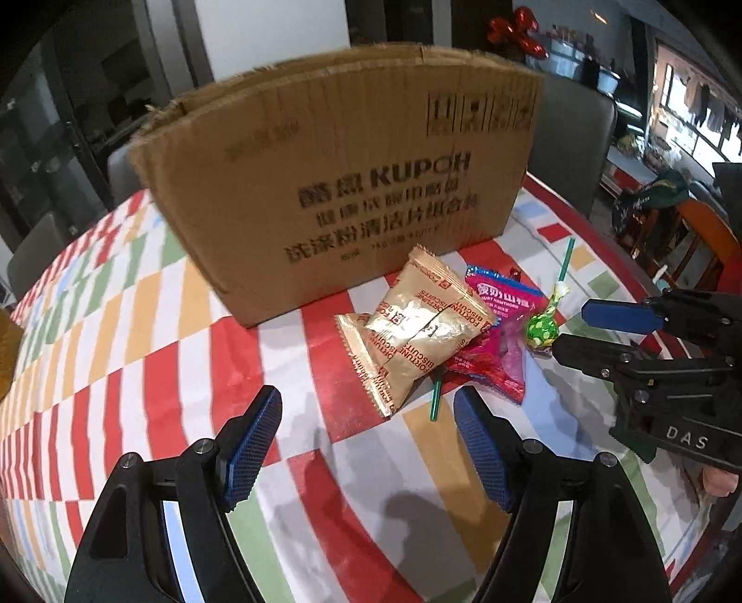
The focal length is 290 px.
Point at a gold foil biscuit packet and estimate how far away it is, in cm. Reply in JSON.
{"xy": [429, 315], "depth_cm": 14.5}
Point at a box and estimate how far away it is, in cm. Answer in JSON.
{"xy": [300, 178], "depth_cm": 12.0}
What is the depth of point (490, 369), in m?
0.149
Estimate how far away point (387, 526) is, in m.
0.122
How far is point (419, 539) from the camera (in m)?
0.116
